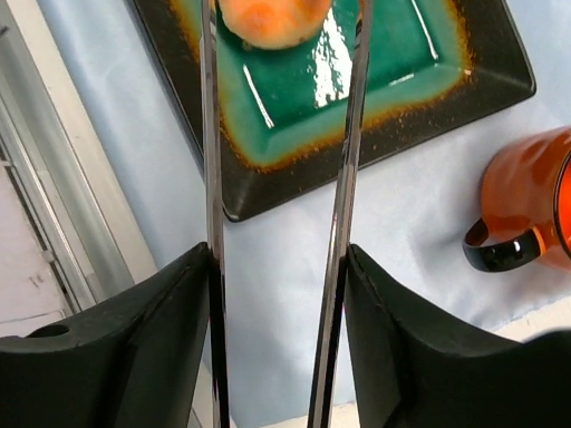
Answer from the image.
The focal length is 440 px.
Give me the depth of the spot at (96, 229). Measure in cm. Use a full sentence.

The camera sees the spot at (96, 229) at a depth of 28 cm.

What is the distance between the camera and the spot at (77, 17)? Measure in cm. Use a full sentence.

From the lens, the spot at (77, 17) is about 27 cm away.

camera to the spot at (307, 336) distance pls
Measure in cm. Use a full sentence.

The spot at (307, 336) is at a depth of 28 cm.

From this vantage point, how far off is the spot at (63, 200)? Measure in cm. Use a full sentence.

Judging by eye, the spot at (63, 200) is 28 cm from the camera.

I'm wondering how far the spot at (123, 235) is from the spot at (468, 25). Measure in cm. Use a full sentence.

Measured point to point, the spot at (468, 25) and the spot at (123, 235) are 25 cm apart.

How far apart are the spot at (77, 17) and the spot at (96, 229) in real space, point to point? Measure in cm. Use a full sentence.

The actual distance between the spot at (77, 17) and the spot at (96, 229) is close to 13 cm.

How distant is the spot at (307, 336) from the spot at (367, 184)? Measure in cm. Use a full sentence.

In the real scene, the spot at (367, 184) and the spot at (307, 336) are separated by 10 cm, point to point.

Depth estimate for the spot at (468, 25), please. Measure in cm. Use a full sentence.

Relative to the camera, the spot at (468, 25) sits at a depth of 26 cm.

